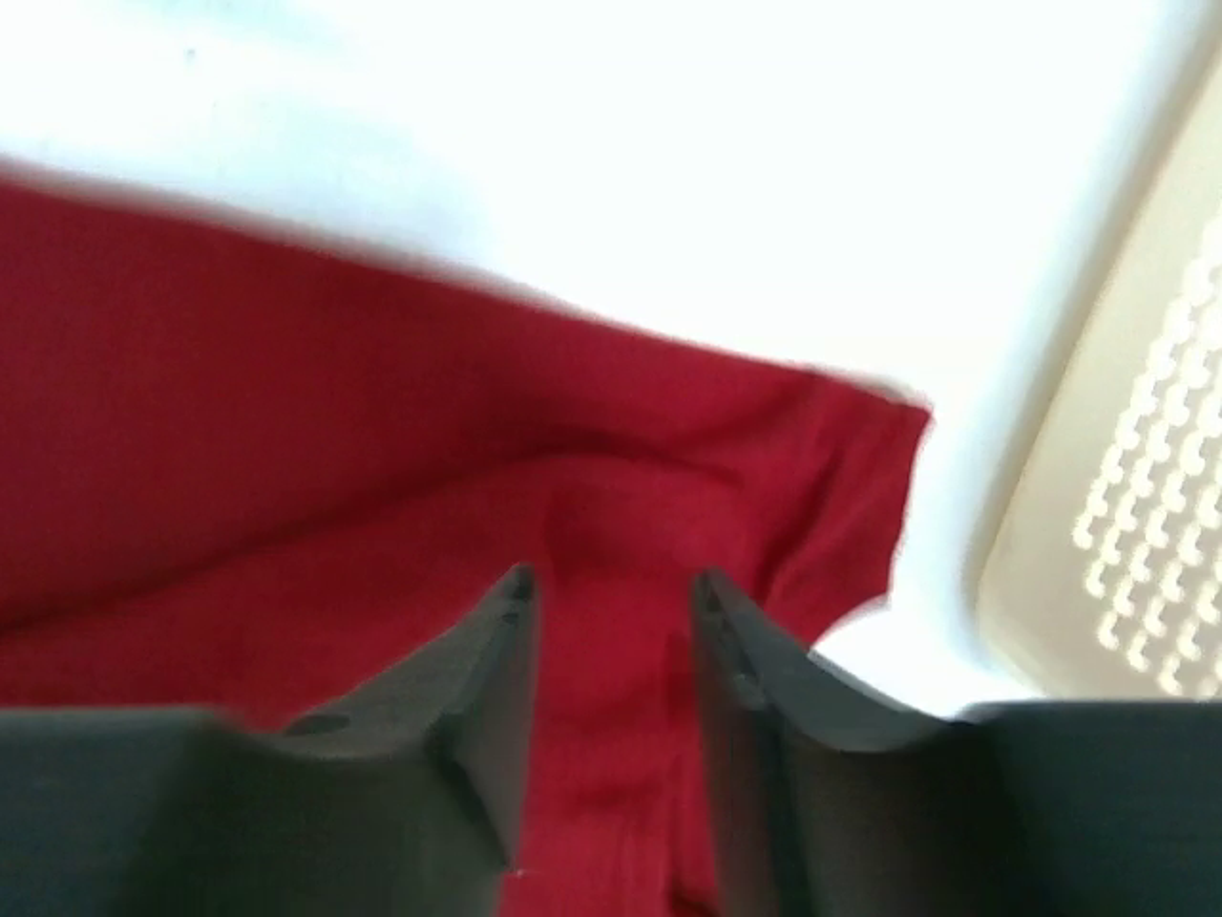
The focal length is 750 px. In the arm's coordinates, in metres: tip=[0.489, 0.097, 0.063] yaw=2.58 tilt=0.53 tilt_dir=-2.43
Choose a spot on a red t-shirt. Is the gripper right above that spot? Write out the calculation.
Red t-shirt: at (289, 423)
Where the gripper would land: (568, 460)
Error right in the image ≈ -0.074 m
Error up in the image ≈ 0.017 m
Image right, in the arm's axes = (cos(yaw), sin(yaw)) = (cos(2.58), sin(2.58)) = (-0.846, 0.533)
Image up, in the arm's axes = (-sin(yaw), cos(yaw)) = (-0.533, -0.846)
Move = error right * image right + error up * image up = -0.074 * (-0.846, 0.533) + 0.017 * (-0.533, -0.846) = (0.054, -0.054) m
Target = tip + move = (0.489, 0.097) + (0.054, -0.054) = (0.543, 0.043) m
Distance to move = sqrt(0.054^2 + (-0.054)^2) = 0.076 m
Lined up (within 0.02 m)? 0.076 >= 0.02, so no
